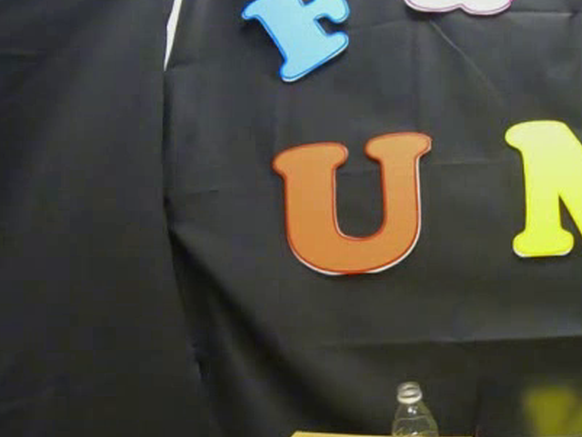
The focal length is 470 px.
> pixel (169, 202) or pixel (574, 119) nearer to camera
Pixel (574, 119)
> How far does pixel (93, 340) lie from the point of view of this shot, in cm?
80.8 cm
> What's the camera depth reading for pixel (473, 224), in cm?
78.6 cm
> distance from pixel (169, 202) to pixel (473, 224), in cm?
63.7 cm
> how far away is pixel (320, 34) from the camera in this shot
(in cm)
92.4 cm
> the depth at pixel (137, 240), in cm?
91.1 cm
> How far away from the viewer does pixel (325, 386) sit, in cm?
86.3 cm
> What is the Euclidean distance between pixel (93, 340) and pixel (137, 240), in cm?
23.0 cm
